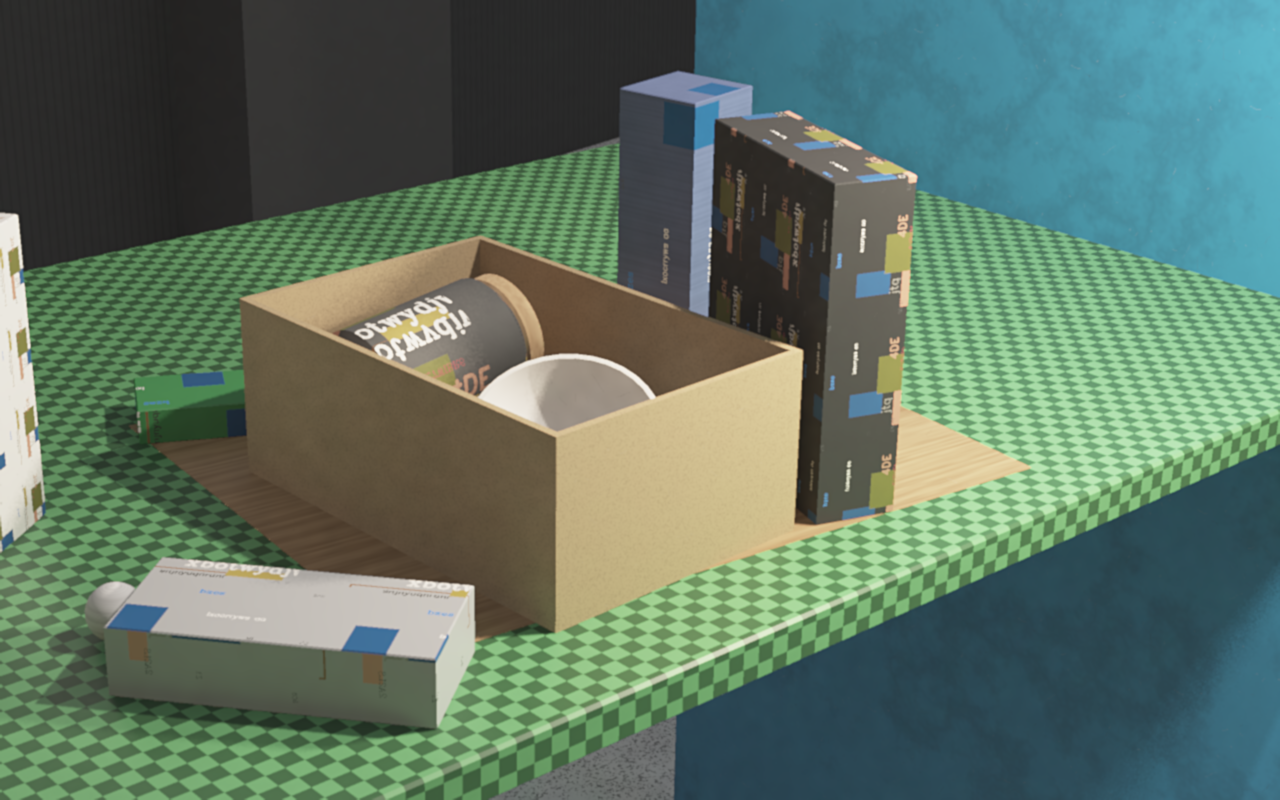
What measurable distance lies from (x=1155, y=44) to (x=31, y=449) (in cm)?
99.9

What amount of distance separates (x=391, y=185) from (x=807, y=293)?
322.6 cm

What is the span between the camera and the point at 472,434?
1206 millimetres

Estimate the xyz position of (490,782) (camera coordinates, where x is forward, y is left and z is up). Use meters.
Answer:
(1.086, 0.076, -0.196)

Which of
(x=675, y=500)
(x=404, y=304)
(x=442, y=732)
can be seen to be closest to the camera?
(x=442, y=732)

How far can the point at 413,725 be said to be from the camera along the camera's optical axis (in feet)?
3.61

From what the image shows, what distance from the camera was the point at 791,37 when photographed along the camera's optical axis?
2.11m

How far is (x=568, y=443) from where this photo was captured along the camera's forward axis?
1159 millimetres

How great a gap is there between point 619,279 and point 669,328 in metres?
0.28

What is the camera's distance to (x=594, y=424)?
116.9 centimetres

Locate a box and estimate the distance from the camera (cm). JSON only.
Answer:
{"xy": [292, 642], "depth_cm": 109.5}

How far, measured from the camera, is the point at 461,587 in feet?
3.79

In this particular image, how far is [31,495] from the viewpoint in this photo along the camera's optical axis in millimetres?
1307

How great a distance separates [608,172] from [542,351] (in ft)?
2.31

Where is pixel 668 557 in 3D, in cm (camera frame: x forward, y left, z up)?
(124.7, -1.7, -9.3)

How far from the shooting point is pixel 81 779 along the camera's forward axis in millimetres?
1048

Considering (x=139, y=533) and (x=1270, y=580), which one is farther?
(x=1270, y=580)

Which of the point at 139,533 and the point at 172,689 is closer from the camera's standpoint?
the point at 172,689
